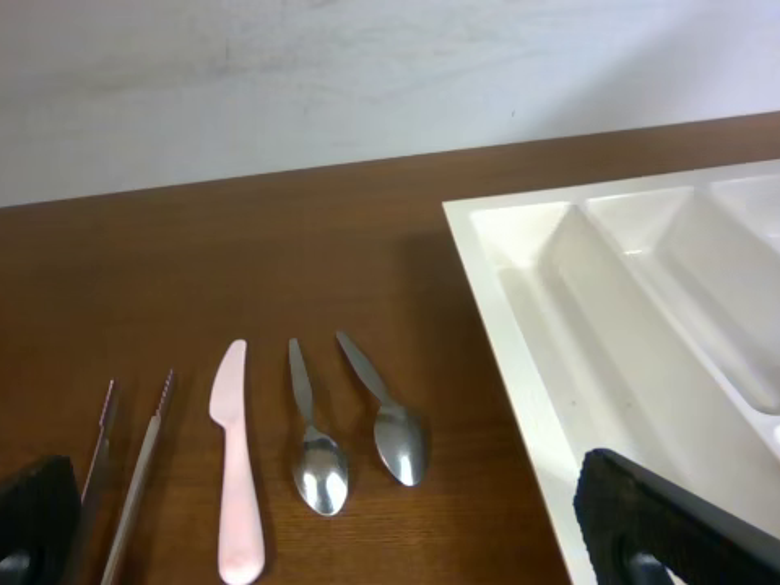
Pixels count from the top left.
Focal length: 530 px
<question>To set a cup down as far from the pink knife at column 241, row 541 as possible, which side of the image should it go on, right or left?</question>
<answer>right</answer>
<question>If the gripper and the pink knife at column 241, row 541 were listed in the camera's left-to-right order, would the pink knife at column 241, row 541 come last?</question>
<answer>no</answer>
